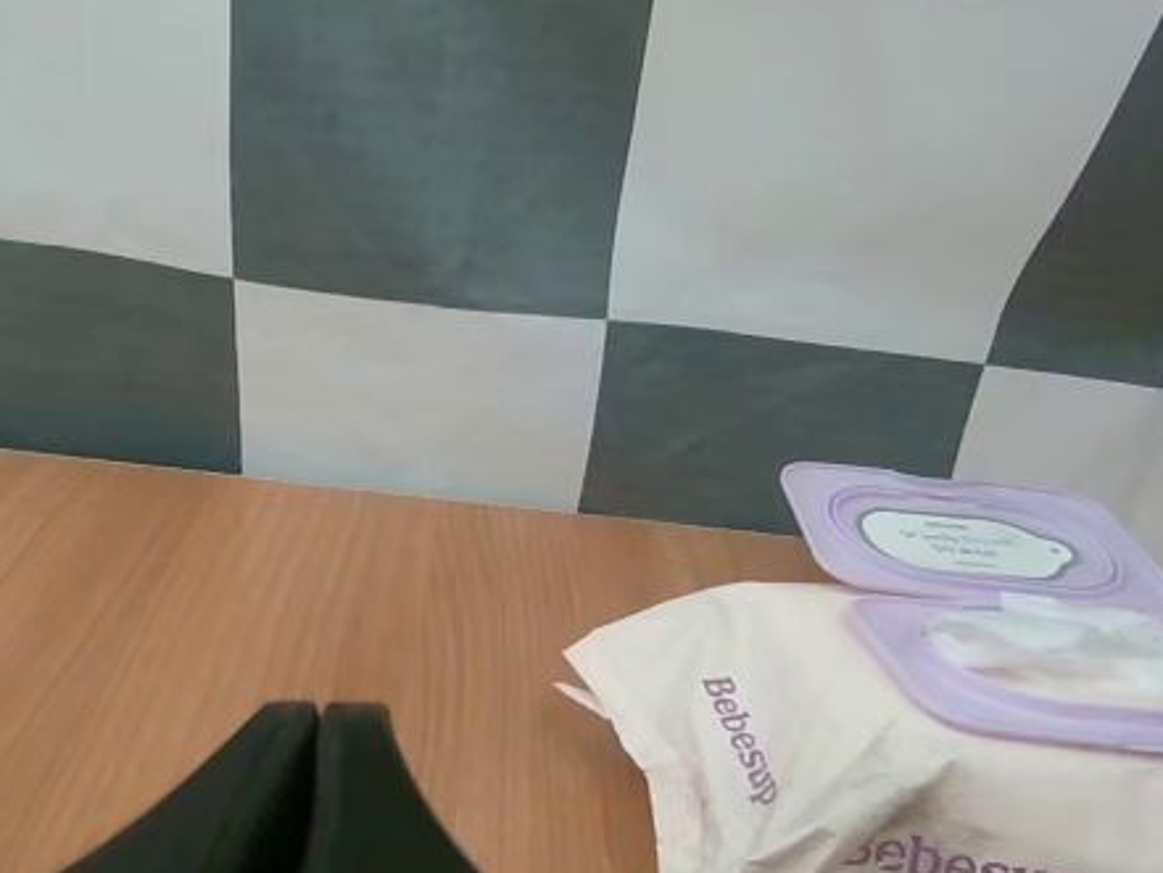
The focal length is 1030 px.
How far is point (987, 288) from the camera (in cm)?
39.5
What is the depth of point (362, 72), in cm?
38.0
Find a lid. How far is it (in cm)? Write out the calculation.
Location: (892, 531)
Opposite edges: (797, 521), (1154, 563)
Apparent size = √((1154 − 797)² + (563 − 521)²) = 359 px
True size ≈ 11.0 cm
Depth = focal length × true size ÷ apparent size = 1030 × 11.0 ÷ 359 = 31.6 cm
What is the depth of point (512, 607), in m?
0.385
